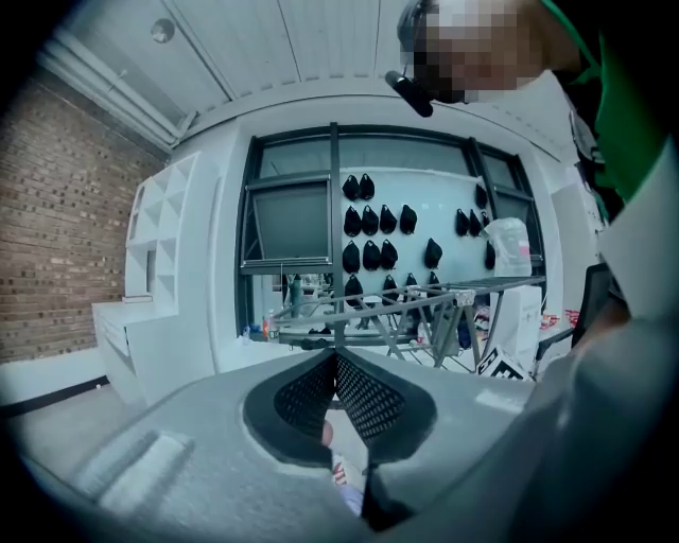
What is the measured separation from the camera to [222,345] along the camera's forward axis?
1.088 metres

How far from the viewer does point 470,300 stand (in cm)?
46.9

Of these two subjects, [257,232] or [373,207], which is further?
[257,232]

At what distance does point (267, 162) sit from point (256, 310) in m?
1.700

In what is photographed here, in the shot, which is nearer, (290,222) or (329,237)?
(329,237)

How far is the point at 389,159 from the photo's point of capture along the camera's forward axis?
59.39 inches

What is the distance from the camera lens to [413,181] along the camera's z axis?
1.395m

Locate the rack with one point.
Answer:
[424, 304]

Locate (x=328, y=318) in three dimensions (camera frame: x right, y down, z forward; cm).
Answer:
(-2.0, 15.6, 47.5)

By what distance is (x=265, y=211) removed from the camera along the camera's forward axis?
157.1 cm

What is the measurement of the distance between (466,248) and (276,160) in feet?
7.446

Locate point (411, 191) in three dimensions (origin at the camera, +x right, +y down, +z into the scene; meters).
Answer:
(0.740, -0.745, 1.392)

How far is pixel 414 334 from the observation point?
135.5cm

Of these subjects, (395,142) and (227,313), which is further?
(395,142)

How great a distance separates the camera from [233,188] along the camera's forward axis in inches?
50.14

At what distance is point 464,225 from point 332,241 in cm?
127.9

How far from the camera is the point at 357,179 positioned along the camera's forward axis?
140.6cm

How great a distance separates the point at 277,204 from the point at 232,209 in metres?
0.448
